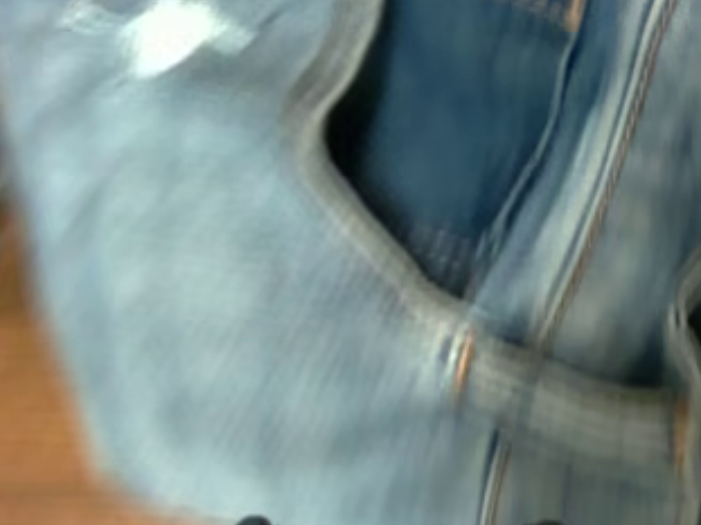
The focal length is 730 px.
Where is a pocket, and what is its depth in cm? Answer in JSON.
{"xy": [440, 122], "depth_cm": 19.7}
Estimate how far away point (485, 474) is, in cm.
20.5
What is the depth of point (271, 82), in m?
0.213
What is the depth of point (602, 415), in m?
0.187
